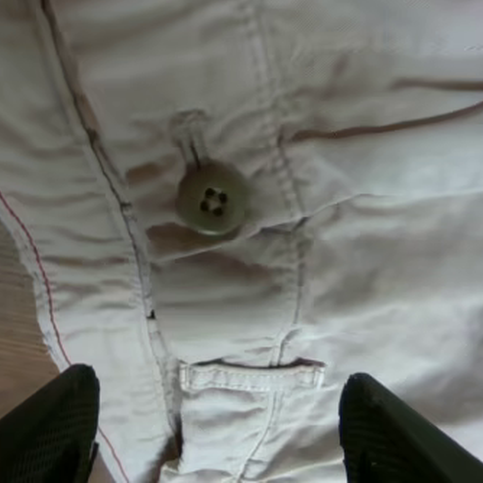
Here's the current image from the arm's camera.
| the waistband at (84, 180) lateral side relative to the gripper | left |
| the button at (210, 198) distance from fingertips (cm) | 6.4 |
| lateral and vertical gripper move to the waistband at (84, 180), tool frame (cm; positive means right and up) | [-4.0, 2.3] |
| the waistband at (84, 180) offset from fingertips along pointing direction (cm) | 5.9 |
